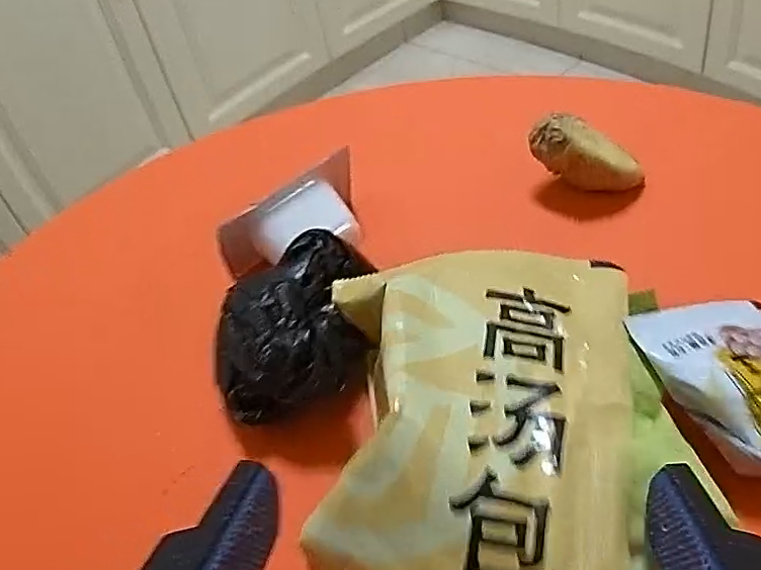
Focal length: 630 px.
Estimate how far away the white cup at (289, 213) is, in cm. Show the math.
Physical span ≈ 4.1 cm
Edge pixels: (217, 230), (348, 200)
Span in pixels = √((348 - 217)² + (230 - 200)²) = 134 px
Distance from the camera = focal length × physical span / span in pixels = 630 × 4.1 / 134 = 19.3 cm
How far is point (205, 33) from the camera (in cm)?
118.5
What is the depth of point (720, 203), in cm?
20.1
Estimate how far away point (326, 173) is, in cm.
19.2
